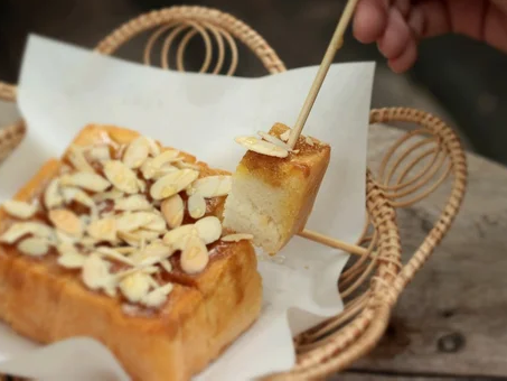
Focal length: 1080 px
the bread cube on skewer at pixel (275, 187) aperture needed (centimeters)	3.2
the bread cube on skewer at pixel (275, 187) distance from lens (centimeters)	40.5
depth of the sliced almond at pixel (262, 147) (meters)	0.404
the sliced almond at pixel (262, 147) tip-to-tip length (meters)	0.020
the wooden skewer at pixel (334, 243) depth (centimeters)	45.1
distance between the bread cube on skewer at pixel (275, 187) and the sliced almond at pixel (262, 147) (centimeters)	1.6
